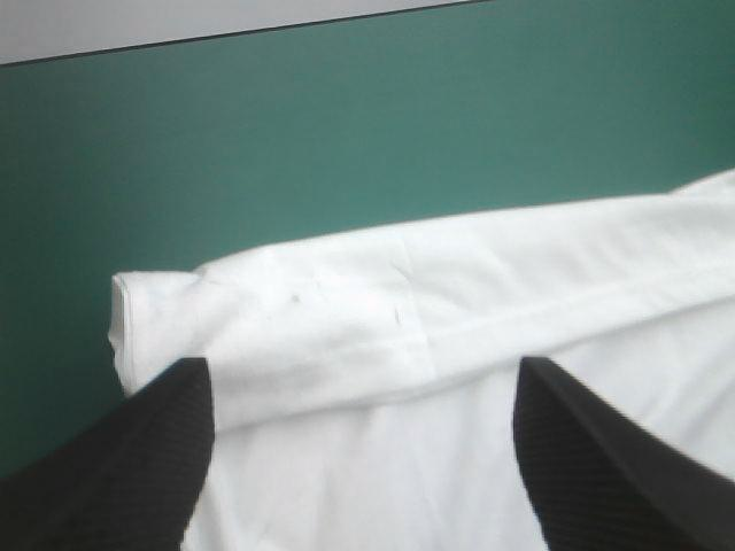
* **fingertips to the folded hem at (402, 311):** 0.145 m
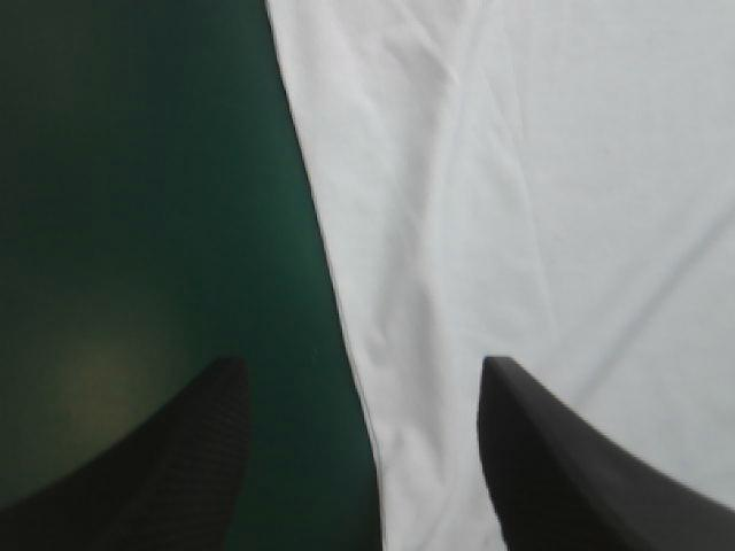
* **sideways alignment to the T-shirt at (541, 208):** right by 0.097 m
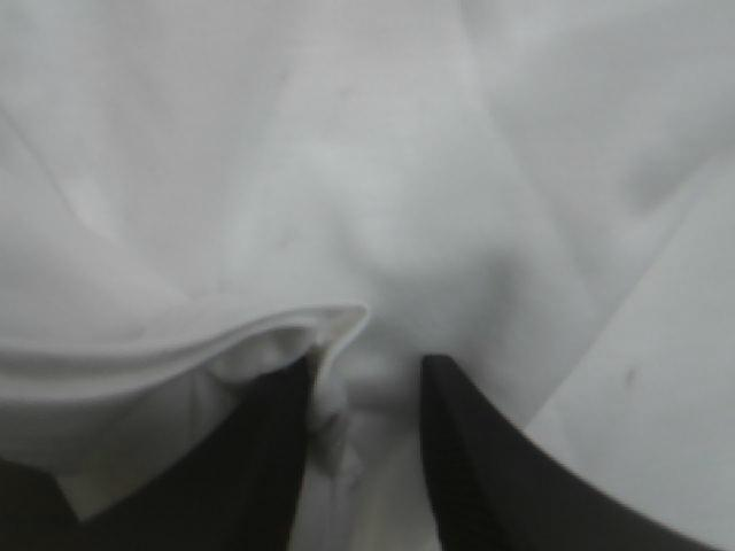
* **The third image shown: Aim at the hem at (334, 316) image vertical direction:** up
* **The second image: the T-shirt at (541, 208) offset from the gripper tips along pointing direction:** 0.193 m
